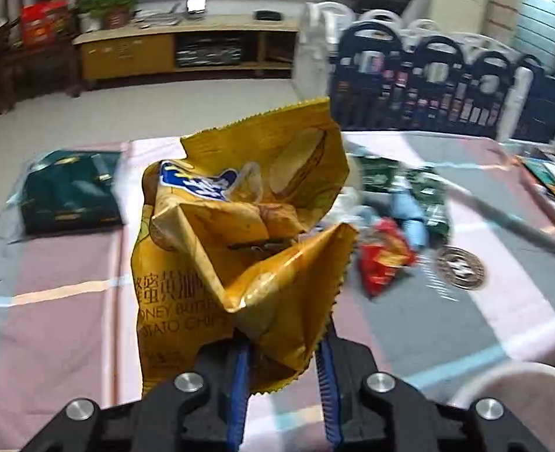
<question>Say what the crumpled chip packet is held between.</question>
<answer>The two black gripper fingers</answer>
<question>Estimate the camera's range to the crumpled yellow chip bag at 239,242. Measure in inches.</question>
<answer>3.9 inches.</answer>
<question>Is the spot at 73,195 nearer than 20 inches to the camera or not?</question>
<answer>Yes.</answer>
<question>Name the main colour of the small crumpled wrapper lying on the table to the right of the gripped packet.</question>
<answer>Red</answer>
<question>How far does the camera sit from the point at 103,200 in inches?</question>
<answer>16.8 inches.</answer>
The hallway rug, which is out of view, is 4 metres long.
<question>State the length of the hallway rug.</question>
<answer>The hallway rug is 4 metres long.</answer>
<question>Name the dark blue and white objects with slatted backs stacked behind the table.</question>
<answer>Plastic chairs</answer>
